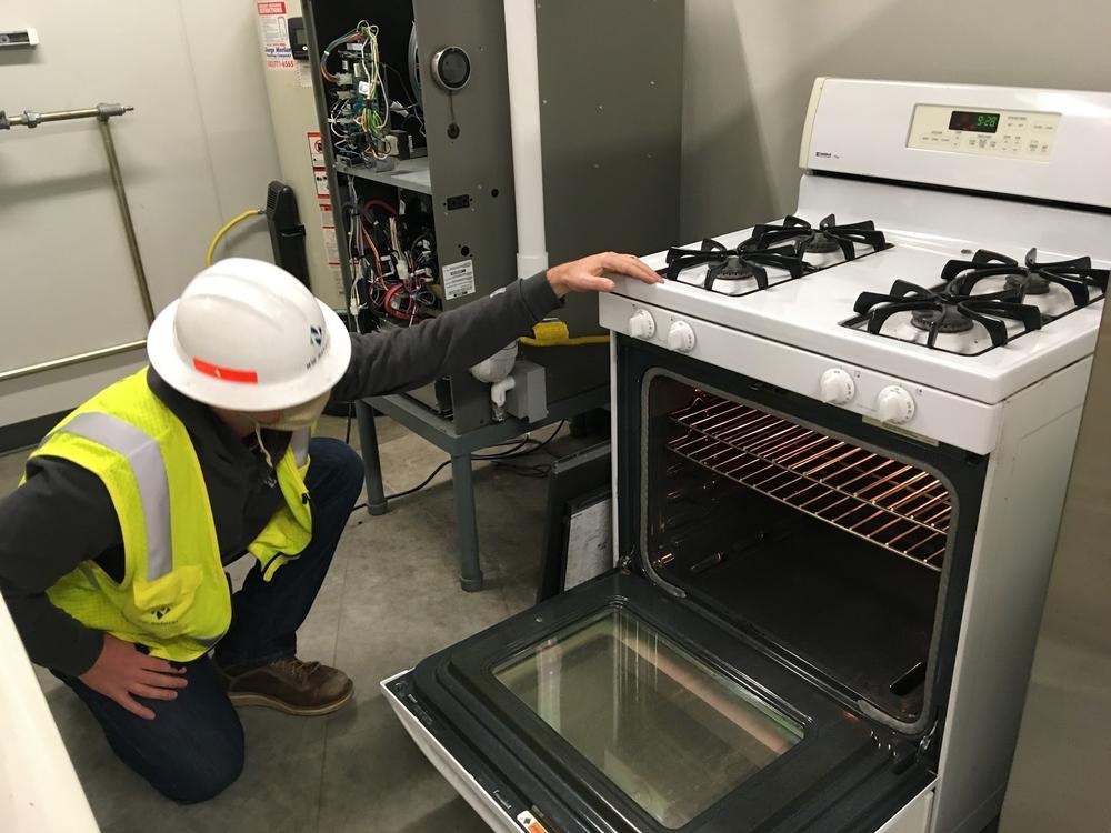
Query: How wide does the hand have to open to take the brown leather boot near <291, 688>?
Result: about 0.10 metres
Query: Determine the physical width of the white hard hat near <249, 340>.
Result: about 0.28 metres
Query: Estimate the metal equipment stand near <458, 458>'s real width, not how big it looks in the image.
Result: about 0.48 metres
Query: Which is nearer in depth, the white hard hat near <249, 340> or the dark blue jeans near <252, 638>?
Result: the white hard hat
